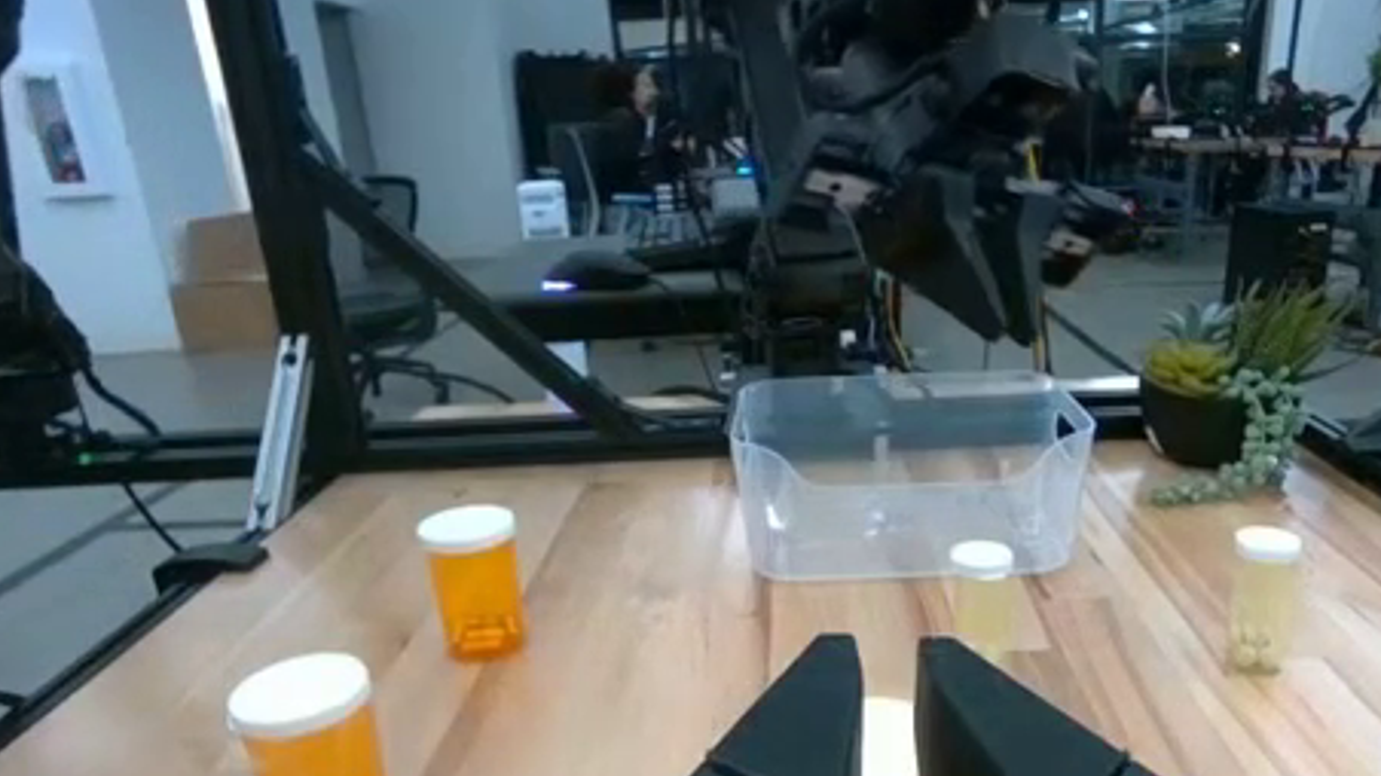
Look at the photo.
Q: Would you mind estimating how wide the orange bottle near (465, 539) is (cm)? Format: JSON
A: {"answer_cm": 3.8}
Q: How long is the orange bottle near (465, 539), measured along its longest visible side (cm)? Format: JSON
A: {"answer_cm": 7.3}
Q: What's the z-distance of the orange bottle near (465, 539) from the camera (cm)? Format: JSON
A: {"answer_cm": 46.3}
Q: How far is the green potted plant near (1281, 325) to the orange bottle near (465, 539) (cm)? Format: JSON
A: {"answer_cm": 52.6}
